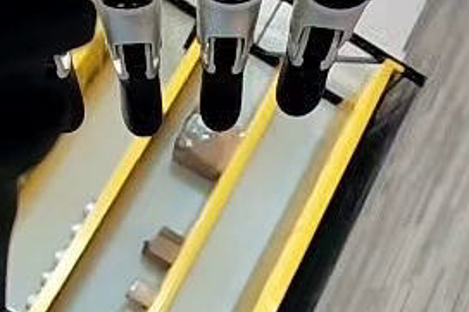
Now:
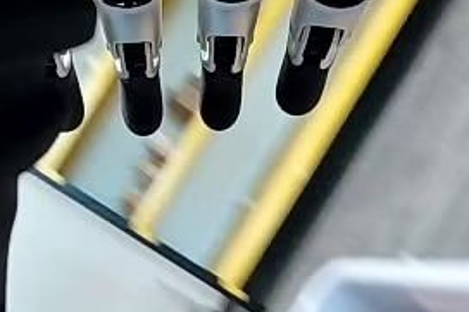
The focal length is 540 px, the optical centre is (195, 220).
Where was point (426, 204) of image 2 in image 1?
out of view
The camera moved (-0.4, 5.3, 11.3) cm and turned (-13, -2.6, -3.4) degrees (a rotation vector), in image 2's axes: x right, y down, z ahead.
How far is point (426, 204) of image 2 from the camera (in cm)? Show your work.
Match in image 1: out of view, so can't triangulate
Depth by eye ≈ 123.1 cm
